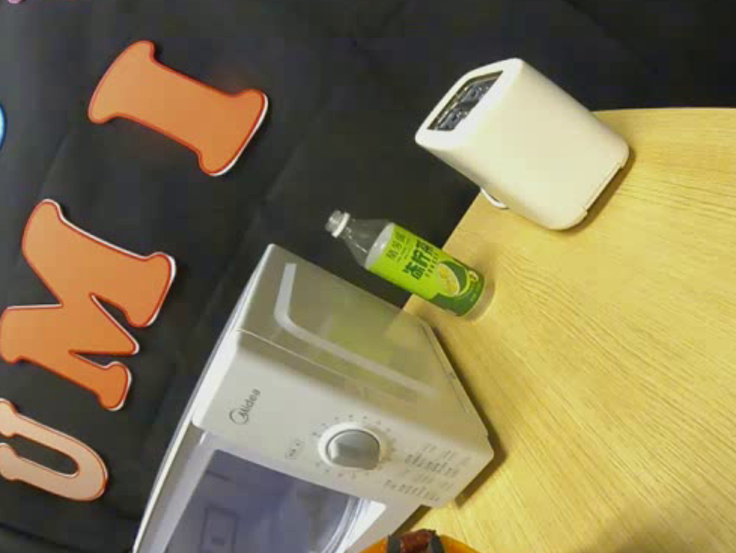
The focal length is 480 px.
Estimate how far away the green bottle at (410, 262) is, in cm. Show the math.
True size: about 20.0 cm
Opposite edges: (330, 218), (480, 302)
Apparent size = sqrt((480 - 330)^2 + (302 - 218)^2) = 172 px
Depth = focal length * true size / apparent size = 480 * 20.0 / 172 = 55.8 cm
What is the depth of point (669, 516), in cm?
23.9
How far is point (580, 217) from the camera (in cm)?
45.1
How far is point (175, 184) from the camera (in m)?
0.700
